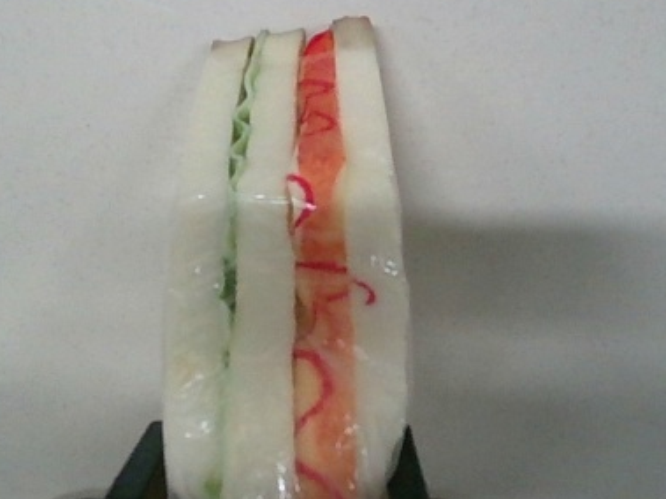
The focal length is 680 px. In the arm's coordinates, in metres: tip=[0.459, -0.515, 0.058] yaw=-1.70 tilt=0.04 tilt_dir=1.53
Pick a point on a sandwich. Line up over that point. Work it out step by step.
Sandwich: pixel (289, 299)
Going straight down, the gripper lands at: (282, 453)
Offset right in the picture ~ 0.005 m
Offset up in the picture ~ 0.043 m
Picture right, in the arm's axes = (cos(yaw), sin(yaw)) = (cos(-1.70), sin(-1.70)) = (-0.129, -0.992)
Picture up, in the arm's axes = (-sin(yaw), cos(yaw)) = (0.992, -0.129)
Move = offset right * picture right + offset up * picture up = 0.005 * (-0.129, -0.992) + 0.043 * (0.992, -0.129) = (0.042, -0.011) m
Goal = tip + move = (0.459, -0.515) + (0.042, -0.011) = (0.501, -0.526) m
Length of the move = sqrt(0.042**2 + (-0.011)**2) = 0.043 m
Lined up before moving (within 0.02 m)? 0.043 >= 0.02, so no
